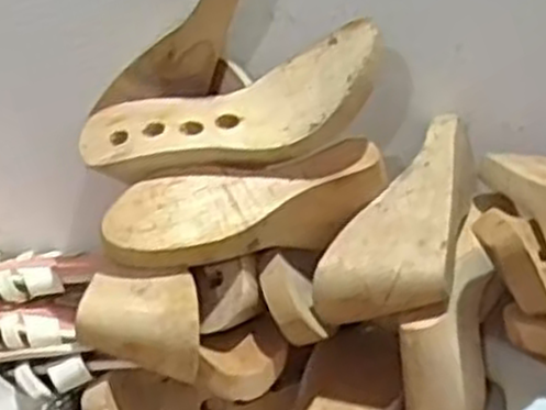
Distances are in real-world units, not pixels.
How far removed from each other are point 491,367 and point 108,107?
36.3 centimetres

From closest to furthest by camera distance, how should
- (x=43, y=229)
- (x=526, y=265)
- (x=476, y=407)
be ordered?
(x=526, y=265)
(x=476, y=407)
(x=43, y=229)

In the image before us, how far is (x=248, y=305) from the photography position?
62.0cm

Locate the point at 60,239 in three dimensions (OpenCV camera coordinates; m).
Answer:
(-0.195, 0.031, 0.786)

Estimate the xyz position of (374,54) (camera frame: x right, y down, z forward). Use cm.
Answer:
(7.1, -10.6, 61.9)

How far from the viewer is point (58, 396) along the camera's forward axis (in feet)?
1.952

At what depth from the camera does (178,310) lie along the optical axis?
22.72 inches

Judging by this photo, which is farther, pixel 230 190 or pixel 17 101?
pixel 17 101

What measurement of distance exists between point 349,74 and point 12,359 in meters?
0.321

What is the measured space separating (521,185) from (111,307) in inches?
12.98

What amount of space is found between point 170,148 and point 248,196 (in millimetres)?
70

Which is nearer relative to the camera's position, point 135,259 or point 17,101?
point 135,259

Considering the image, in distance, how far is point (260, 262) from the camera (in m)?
0.652

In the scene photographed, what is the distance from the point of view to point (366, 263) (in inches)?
24.52

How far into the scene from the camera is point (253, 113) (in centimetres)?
65.2

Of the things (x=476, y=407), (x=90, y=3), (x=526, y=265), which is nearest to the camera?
(x=526, y=265)

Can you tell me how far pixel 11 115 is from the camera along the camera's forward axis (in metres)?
0.755

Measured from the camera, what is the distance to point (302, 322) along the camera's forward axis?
0.605 metres

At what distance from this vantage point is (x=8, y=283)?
0.696m

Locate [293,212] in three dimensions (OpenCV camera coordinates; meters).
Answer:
(0.015, 0.006, 0.632)

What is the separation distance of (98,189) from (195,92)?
0.473 feet

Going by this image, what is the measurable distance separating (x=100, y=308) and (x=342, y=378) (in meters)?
0.201

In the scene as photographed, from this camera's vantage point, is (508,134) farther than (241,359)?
Yes
